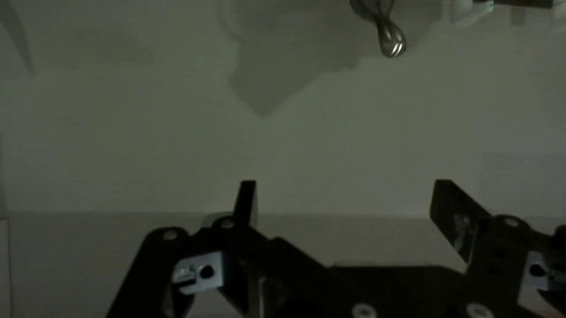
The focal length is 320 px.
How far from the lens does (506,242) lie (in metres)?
0.098

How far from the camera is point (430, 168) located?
0.490 meters

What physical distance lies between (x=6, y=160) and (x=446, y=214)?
526 millimetres

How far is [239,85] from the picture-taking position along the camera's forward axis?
455 millimetres

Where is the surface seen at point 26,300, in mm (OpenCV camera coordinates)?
(-362, 196, 454)

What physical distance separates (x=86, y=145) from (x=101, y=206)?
0.085 meters

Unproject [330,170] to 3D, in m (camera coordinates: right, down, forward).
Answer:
(0.067, 0.016, 0.477)

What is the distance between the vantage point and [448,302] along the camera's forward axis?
3.21 inches

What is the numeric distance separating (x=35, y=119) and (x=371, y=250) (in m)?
0.504

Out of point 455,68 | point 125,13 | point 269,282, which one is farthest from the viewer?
point 455,68

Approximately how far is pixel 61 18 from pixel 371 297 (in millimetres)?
508

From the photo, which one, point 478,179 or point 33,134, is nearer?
point 33,134

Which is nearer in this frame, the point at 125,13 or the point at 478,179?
the point at 125,13

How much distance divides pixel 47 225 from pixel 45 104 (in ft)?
0.535

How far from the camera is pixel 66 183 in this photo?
0.441 meters

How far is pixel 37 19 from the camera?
1.362 ft

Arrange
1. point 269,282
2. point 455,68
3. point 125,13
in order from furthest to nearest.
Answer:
point 455,68
point 125,13
point 269,282

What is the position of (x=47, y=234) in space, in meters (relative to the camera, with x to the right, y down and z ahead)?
(-0.327, 0.103, 0.446)

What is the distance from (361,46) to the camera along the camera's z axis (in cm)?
46.5

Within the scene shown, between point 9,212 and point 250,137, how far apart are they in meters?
0.340

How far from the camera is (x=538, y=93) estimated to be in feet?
1.646

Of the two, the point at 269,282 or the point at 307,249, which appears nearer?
the point at 269,282

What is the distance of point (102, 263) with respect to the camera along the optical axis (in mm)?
457
